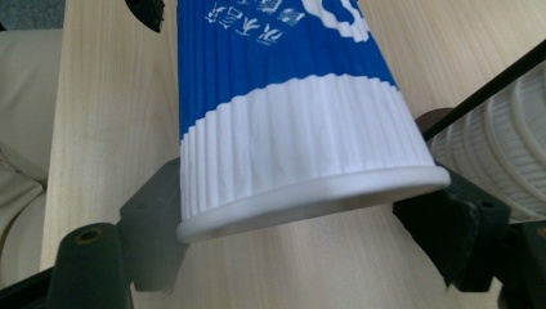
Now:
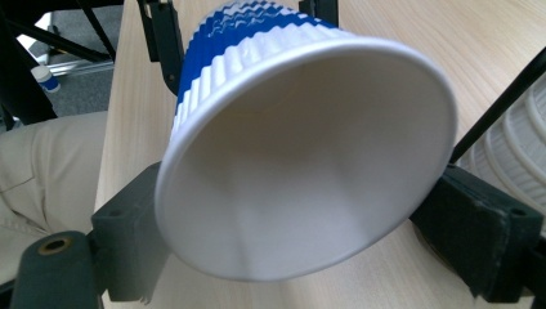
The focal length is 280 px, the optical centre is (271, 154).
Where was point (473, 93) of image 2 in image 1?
[474, 51]
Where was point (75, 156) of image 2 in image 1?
[29, 80]
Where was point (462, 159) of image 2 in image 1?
[456, 124]
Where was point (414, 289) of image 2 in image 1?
[383, 245]
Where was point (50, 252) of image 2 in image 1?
on the gripper
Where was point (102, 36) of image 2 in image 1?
out of view
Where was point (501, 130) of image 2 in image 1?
[507, 98]
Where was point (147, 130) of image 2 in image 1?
[112, 58]
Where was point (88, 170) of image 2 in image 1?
[46, 98]
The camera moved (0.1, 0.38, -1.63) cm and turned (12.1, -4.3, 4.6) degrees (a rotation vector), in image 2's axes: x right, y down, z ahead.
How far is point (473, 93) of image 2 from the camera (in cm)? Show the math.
Match in image 1: (474, 51)
Lens distortion: small
Corrected for the turn = (474, 51) rotated by (-12.1, 4.3, -4.6) degrees = (487, 94)
Disparity in x = 487 - 473 = 14 px
Pixels from centre = 487 - 271 = 216 px
Depth = (focal length * move right - pixels from centre * move ahead) / disparity = (280 * 0.1 - 216 * (-1.63)) / 14 = (28 - (-352.08)) / 14 = 380.08 / 14 = 27.1 cm
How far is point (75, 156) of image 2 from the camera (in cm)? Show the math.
Match in image 1: (29, 80)
Lens distortion: small
Corrected for the turn = (29, 80) rotated by (-12.1, 4.3, -4.6) degrees = (66, 160)
Disparity in x = 66 - 75 = -9 px, too small to triangulate
Estimated depth ≈ 34.2 cm
